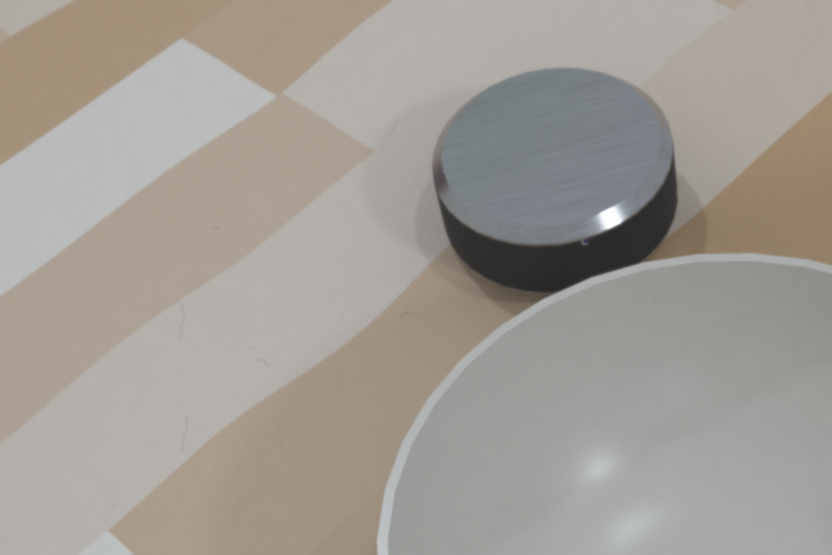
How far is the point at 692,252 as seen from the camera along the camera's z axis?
0.647 m

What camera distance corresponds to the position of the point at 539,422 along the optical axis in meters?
0.570

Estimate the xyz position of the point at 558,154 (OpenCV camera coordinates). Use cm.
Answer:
(5.0, -4.3, 64.0)

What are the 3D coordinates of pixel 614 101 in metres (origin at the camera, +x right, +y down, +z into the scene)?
(0.070, -0.062, 0.652)

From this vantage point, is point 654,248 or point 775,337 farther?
point 654,248

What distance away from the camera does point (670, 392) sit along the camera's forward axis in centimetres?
57.8

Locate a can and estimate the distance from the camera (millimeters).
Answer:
(555,179), 633 millimeters

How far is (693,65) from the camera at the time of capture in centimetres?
70.7

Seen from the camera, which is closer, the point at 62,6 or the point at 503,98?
the point at 503,98

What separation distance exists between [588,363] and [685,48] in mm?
190

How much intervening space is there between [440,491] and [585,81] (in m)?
0.185

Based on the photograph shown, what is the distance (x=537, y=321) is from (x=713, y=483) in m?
0.079

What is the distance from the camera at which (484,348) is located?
1.804ft

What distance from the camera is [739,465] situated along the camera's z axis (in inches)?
22.67

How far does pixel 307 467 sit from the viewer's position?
2.021ft

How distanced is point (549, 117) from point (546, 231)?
5.3cm

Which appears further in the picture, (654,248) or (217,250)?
(217,250)

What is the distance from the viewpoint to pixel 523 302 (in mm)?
646
